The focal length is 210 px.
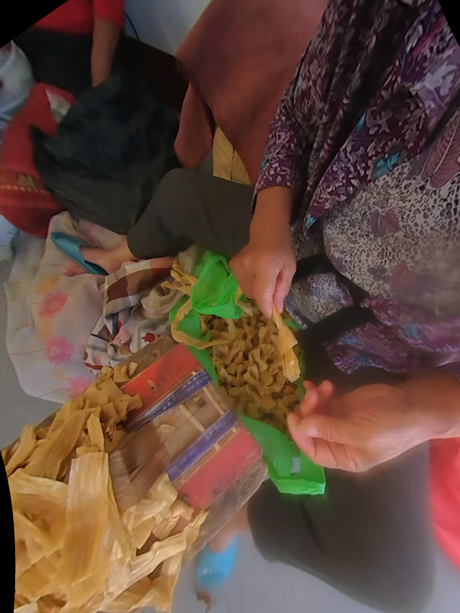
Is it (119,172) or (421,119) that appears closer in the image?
(421,119)

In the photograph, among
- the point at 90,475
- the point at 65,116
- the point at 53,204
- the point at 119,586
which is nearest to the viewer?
the point at 90,475

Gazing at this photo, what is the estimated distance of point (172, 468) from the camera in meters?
0.23

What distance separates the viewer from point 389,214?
0.655ft

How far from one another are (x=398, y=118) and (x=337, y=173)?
0.06 m

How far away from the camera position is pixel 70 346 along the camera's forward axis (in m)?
0.64

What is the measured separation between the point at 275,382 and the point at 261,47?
2.154ft

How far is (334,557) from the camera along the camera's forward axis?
279 mm

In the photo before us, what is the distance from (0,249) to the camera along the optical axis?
2.364ft

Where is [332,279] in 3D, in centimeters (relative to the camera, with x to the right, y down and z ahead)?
(14.3, -3.7, 29.5)

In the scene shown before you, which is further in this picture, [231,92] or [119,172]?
[119,172]

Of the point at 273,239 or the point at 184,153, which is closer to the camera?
the point at 273,239

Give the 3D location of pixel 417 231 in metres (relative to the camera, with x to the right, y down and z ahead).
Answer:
(0.165, -0.066, 0.186)

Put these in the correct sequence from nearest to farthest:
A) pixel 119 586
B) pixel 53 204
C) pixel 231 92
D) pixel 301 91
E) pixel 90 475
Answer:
pixel 90 475 < pixel 119 586 < pixel 301 91 < pixel 231 92 < pixel 53 204

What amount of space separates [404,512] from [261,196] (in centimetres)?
45.8

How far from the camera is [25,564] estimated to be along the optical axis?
156 millimetres

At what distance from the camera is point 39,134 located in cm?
61.5

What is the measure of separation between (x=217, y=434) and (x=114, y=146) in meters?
0.85

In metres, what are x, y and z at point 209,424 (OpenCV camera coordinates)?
(-0.023, 0.135, 0.244)

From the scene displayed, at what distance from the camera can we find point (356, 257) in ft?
0.83

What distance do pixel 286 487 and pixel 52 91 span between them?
1.14 meters

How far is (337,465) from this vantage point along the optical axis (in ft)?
0.69

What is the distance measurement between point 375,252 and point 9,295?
102.9 cm
